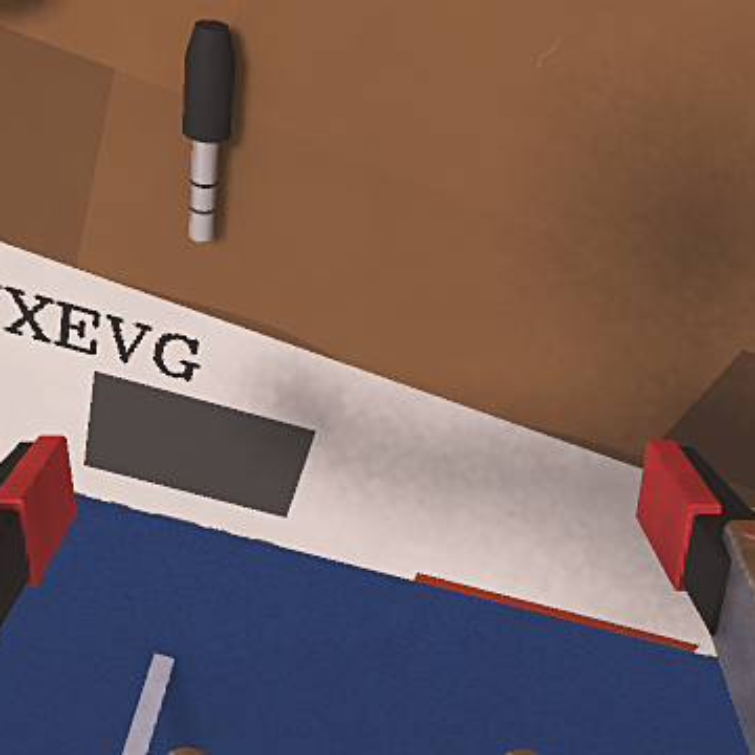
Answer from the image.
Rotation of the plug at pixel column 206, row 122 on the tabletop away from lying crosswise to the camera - 80°
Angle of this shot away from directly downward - 39°
